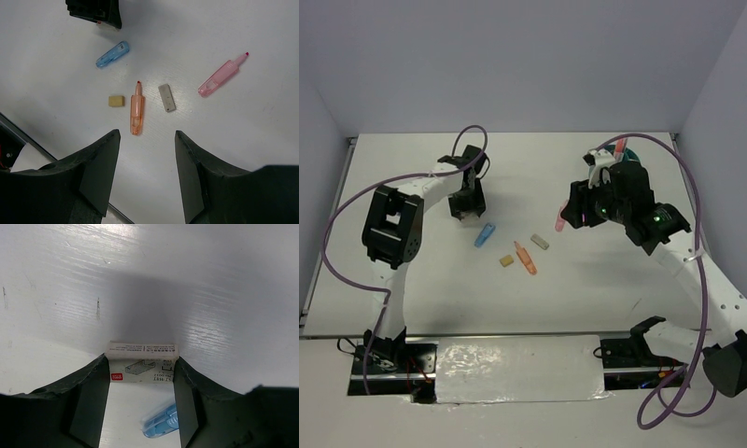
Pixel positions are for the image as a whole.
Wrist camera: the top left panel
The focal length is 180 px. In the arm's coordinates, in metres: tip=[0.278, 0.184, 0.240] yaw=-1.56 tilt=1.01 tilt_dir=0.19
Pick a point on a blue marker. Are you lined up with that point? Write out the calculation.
Blue marker: pixel (112, 54)
Going straight down, the gripper lands at: (183, 133)
Offset right in the image: about -0.150 m
Offset up in the image: about 0.173 m
Image right, in the arm's axes = (cos(yaw), sin(yaw)) = (cos(-1.56), sin(-1.56)) = (0.011, -1.000)
Image up, in the arm's axes = (-sin(yaw), cos(yaw)) = (1.000, 0.011)
Move = offset right * image right + offset up * image up = -0.150 * (0.011, -1.000) + 0.173 * (1.000, 0.011) = (0.171, 0.152) m
Goal = tip + move = (0.278, 0.184) + (0.171, 0.152) = (0.449, 0.336) m
Length of the move = sqrt(0.171^2 + 0.152^2) = 0.229 m
Lined up (within 0.02 m)? 0.229 >= 0.02, so no
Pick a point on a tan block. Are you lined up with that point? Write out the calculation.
Tan block: pixel (117, 101)
Going straight down, the gripper lands at: (183, 133)
Offset right in the image: about -0.139 m
Offset up in the image: about 0.068 m
Image right, in the arm's axes = (cos(yaw), sin(yaw)) = (cos(-1.56), sin(-1.56)) = (0.011, -1.000)
Image up, in the arm's axes = (-sin(yaw), cos(yaw)) = (1.000, 0.011)
Move = offset right * image right + offset up * image up = -0.139 * (0.011, -1.000) + 0.068 * (1.000, 0.011) = (0.066, 0.140) m
Goal = tip + move = (0.278, 0.184) + (0.066, 0.140) = (0.344, 0.324) m
Length of the move = sqrt(0.066^2 + 0.140^2) = 0.155 m
Lined up (within 0.02 m)? 0.155 >= 0.02, so no
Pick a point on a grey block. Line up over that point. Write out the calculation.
Grey block: pixel (167, 97)
Going straight down, the gripper lands at: (183, 133)
Offset right in the image: about -0.030 m
Offset up in the image: about 0.069 m
Image right, in the arm's axes = (cos(yaw), sin(yaw)) = (cos(-1.56), sin(-1.56)) = (0.011, -1.000)
Image up, in the arm's axes = (-sin(yaw), cos(yaw)) = (1.000, 0.011)
Move = offset right * image right + offset up * image up = -0.030 * (0.011, -1.000) + 0.069 * (1.000, 0.011) = (0.069, 0.031) m
Goal = tip + move = (0.278, 0.184) + (0.069, 0.031) = (0.347, 0.215) m
Length of the move = sqrt(0.069^2 + 0.031^2) = 0.076 m
Lined up to begin with (within 0.02 m)? 0.076 >= 0.02, so no
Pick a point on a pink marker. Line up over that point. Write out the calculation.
Pink marker: pixel (222, 76)
Going straight down, the gripper lands at: (183, 133)
Offset right in the image: about 0.075 m
Offset up in the image: about 0.104 m
Image right, in the arm's axes = (cos(yaw), sin(yaw)) = (cos(-1.56), sin(-1.56)) = (0.011, -1.000)
Image up, in the arm's axes = (-sin(yaw), cos(yaw)) = (1.000, 0.011)
Move = offset right * image right + offset up * image up = 0.075 * (0.011, -1.000) + 0.104 * (1.000, 0.011) = (0.105, -0.074) m
Goal = tip + move = (0.278, 0.184) + (0.105, -0.074) = (0.383, 0.110) m
Length of the move = sqrt(0.105^2 + (-0.074)^2) = 0.128 m
Lined up to begin with (within 0.02 m)? 0.128 >= 0.02, so no
